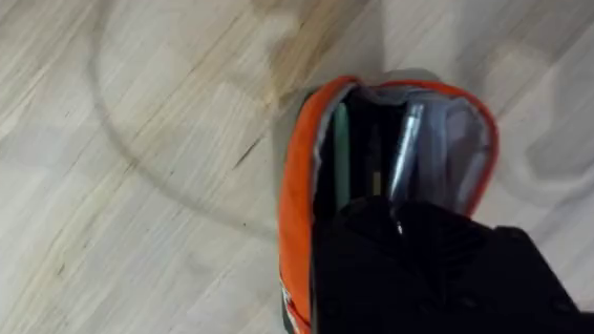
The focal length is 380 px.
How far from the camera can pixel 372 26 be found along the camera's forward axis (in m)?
0.270

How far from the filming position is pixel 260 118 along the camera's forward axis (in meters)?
0.281

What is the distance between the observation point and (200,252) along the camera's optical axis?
0.305 meters

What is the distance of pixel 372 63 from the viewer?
27.7 cm

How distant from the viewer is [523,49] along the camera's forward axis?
283 millimetres

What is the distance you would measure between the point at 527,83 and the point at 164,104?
10.62 inches

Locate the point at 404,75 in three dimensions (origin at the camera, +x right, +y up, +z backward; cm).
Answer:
(7.9, 6.7, -28.1)

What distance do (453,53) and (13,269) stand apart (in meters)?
0.373

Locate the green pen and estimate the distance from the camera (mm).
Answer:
(339,153), 253 mm

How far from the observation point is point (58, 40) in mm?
257

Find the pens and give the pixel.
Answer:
(404, 148)

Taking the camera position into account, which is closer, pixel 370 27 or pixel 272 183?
pixel 370 27

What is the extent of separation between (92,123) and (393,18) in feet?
0.734

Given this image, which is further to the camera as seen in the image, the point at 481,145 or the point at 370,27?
the point at 370,27

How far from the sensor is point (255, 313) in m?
0.325

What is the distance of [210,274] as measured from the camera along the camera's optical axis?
311 millimetres

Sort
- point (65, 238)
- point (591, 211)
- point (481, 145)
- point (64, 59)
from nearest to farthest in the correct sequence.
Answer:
point (481, 145)
point (64, 59)
point (65, 238)
point (591, 211)

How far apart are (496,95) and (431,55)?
0.061 meters

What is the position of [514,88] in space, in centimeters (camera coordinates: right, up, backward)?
(16.5, 5.9, -29.0)
